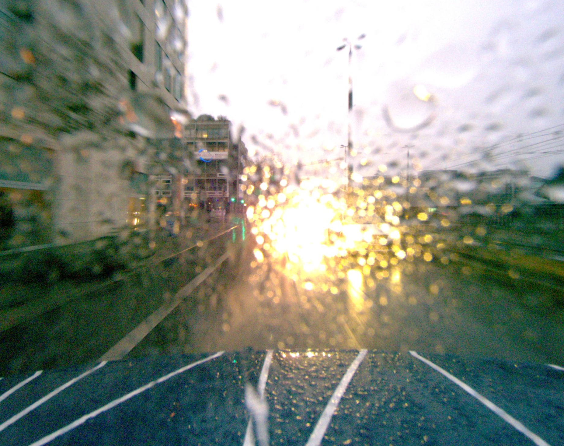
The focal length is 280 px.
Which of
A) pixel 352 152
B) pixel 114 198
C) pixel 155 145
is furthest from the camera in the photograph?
pixel 352 152

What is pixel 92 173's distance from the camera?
38.3 feet

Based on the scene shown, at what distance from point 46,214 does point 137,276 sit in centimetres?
581

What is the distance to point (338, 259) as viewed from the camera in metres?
9.69

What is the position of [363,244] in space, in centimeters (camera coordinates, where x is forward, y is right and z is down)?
(961, 278, 71)

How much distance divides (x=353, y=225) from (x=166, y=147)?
8411 millimetres

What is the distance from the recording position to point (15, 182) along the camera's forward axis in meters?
8.27

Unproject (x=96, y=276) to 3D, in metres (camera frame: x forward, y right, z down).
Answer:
(5.90, -4.01, 1.15)

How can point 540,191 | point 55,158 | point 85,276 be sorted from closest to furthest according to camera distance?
point 85,276 < point 55,158 < point 540,191

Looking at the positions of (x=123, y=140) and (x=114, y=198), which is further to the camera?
(x=114, y=198)

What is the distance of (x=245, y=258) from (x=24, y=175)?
7.65 m

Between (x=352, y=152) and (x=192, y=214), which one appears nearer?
(x=352, y=152)

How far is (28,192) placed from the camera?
8742 mm

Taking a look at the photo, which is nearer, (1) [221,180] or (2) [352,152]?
(2) [352,152]

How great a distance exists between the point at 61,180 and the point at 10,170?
192 cm

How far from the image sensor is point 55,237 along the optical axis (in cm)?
983

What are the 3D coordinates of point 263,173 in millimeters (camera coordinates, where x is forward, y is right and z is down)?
(68833, -4744, -12503)

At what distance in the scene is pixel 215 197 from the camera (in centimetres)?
6105

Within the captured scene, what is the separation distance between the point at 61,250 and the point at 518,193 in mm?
74539

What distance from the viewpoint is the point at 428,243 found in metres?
9.43

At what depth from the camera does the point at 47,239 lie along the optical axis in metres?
9.70

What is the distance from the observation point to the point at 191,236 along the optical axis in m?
16.3

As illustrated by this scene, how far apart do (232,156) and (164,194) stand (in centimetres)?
1716
